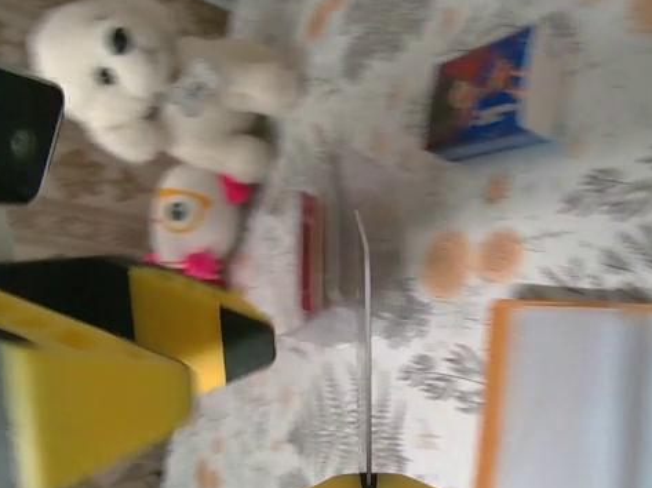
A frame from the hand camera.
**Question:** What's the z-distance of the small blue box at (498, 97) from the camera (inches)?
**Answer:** 10.3 inches or so.

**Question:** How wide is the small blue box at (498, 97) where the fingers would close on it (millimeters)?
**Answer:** I'd put it at 72 millimeters.

